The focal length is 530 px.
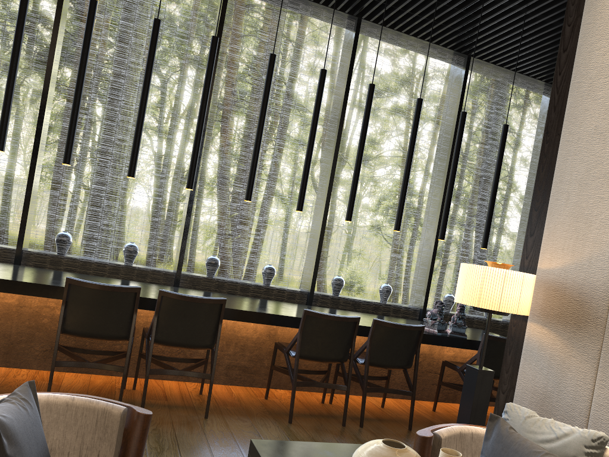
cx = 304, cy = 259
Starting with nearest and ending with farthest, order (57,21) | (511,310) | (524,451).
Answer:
(524,451) < (511,310) < (57,21)

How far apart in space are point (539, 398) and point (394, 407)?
7.09 feet

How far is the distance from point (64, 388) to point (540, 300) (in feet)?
10.3

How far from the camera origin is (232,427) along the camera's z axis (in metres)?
3.51

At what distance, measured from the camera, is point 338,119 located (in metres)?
5.99

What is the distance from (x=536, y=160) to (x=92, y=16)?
5.54 m

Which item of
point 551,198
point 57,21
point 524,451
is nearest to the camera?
point 524,451

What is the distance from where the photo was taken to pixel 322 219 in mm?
5979

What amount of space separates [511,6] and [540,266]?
3.60m

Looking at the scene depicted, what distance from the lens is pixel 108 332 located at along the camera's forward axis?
3466mm

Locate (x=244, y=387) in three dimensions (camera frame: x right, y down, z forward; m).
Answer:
(-0.52, 1.10, 4.54)

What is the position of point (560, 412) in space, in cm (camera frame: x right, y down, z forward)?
(124, 74, 256)

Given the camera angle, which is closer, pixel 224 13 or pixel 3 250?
pixel 3 250

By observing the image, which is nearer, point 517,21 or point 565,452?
point 565,452

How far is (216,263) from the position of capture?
224 inches

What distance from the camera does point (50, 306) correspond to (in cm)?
401

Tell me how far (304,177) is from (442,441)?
9.32ft

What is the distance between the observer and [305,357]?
13.0 feet

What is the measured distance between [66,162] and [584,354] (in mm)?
3663

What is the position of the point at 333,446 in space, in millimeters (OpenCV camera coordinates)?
(110, 714, 2011)

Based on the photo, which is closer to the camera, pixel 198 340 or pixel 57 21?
pixel 198 340

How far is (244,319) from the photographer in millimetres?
4161

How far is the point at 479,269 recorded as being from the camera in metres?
2.62
